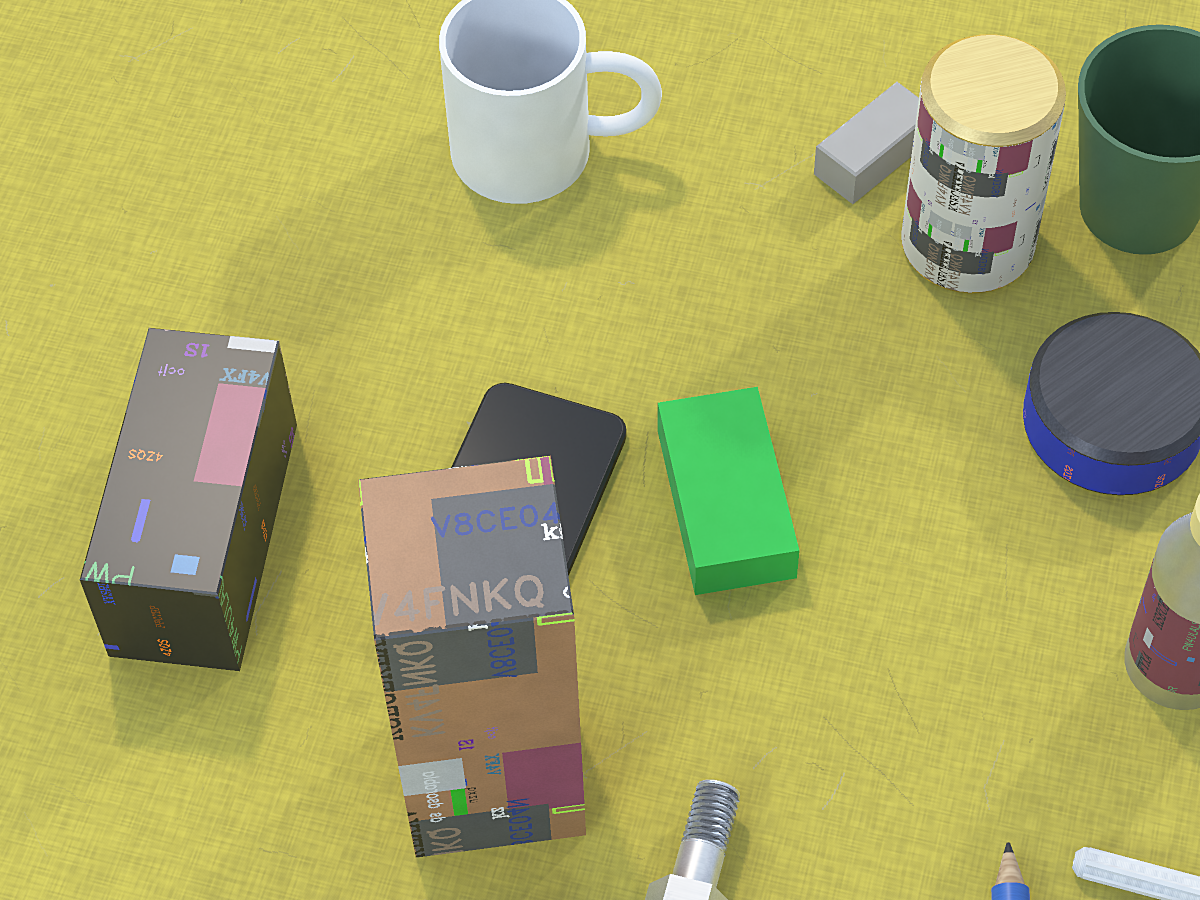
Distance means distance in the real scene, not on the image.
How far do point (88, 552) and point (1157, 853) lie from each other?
0.477 meters

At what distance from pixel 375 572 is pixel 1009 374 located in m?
0.405

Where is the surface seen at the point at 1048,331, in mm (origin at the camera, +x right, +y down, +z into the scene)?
(217, -57, 1275)

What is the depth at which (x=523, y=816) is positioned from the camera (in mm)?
1113

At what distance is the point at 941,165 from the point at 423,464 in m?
0.279

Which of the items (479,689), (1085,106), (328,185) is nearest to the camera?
(479,689)

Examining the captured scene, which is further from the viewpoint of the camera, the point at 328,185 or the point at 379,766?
the point at 328,185

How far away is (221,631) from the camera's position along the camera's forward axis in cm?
115.2

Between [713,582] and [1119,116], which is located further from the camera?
[1119,116]

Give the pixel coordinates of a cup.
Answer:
(1148, 118)

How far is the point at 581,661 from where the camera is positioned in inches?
46.60

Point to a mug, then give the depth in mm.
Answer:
(535, 122), 1271 mm

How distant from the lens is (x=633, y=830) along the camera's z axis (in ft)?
3.737

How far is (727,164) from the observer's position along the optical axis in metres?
1.333

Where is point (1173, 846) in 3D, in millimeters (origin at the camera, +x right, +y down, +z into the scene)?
(246, 170, 1131)

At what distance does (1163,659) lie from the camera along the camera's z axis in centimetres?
113.6

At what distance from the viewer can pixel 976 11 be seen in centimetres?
138.5

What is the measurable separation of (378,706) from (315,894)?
3.63 inches

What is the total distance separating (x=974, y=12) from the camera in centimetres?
138.5
